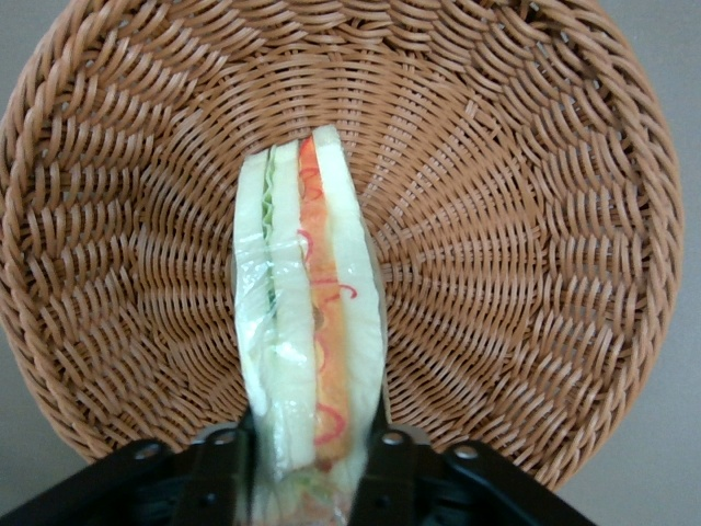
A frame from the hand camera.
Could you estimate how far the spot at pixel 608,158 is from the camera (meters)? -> 0.179
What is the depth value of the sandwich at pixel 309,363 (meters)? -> 0.133
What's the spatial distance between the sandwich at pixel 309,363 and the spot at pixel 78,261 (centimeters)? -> 14.0
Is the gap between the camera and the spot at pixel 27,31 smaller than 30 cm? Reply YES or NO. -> YES
